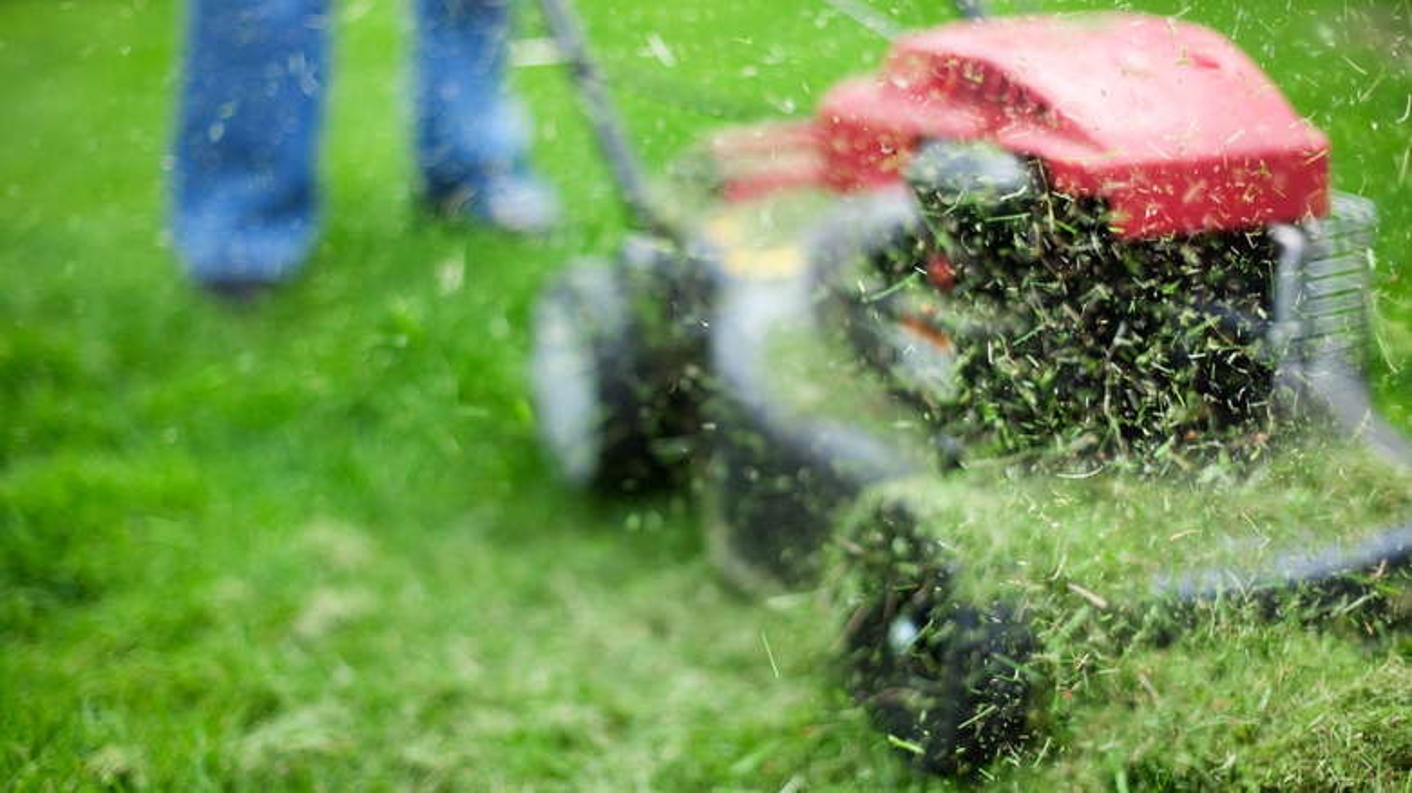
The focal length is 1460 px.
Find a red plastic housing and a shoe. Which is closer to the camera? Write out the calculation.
Red plastic housing: at (1092, 116), depth ≈ 91.1 cm
Shoe: at (500, 201), depth ≈ 201.6 cm
Compare the depths: 91.1 < 201.6
Closer: red plastic housing
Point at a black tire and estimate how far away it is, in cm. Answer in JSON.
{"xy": [929, 650], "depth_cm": 97.2}
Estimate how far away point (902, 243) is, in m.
1.031
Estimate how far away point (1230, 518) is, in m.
0.938
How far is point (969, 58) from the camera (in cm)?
97.3
